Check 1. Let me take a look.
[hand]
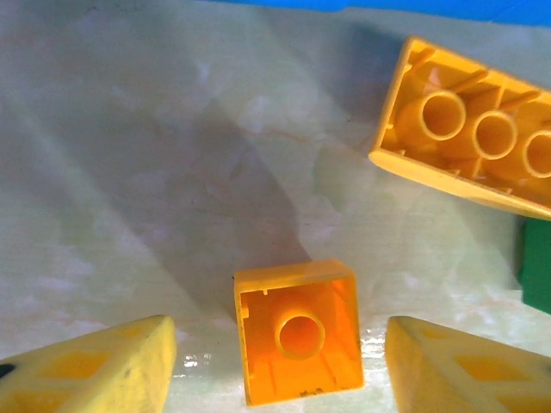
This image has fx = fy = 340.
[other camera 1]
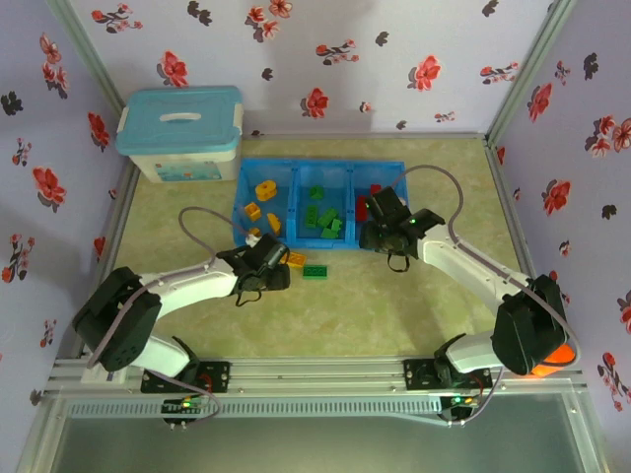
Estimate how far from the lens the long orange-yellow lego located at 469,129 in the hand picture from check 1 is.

3.6 inches.

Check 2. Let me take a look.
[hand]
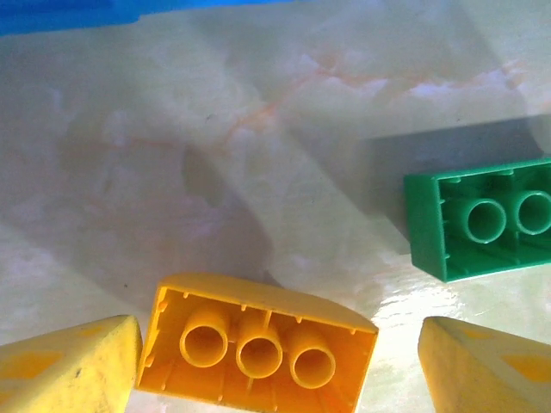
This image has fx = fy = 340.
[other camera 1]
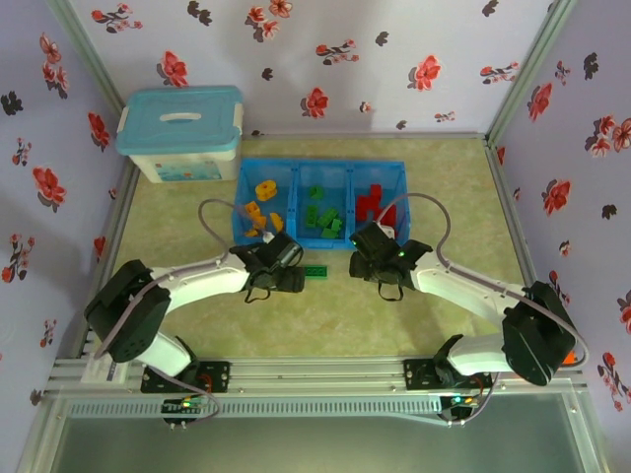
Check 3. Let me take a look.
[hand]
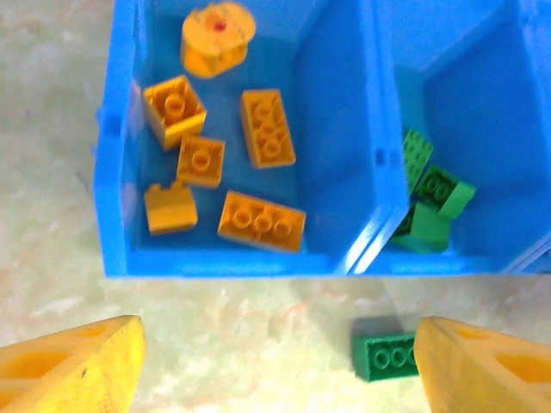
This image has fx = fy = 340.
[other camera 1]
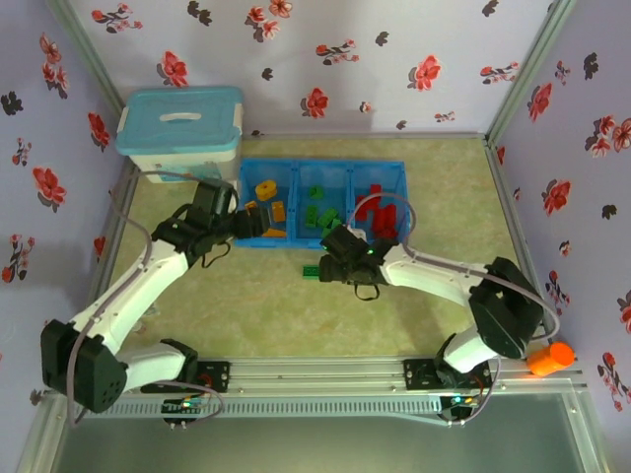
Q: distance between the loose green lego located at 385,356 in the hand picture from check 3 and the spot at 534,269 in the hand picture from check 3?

Estimated: 6.3 inches.

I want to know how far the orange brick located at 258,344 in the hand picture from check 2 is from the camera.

About 4.1 inches.

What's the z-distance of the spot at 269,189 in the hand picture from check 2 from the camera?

I'd say 4.5 inches.

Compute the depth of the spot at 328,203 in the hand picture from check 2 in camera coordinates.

4.6 inches or so.

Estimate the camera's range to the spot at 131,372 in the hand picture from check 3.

Around 3.4 inches.

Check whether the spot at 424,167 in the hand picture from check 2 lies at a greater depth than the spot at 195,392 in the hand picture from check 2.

Yes

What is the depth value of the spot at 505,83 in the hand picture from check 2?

About 4.7 inches from the camera.

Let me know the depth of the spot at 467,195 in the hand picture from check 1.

I'd estimate 4.0 inches.

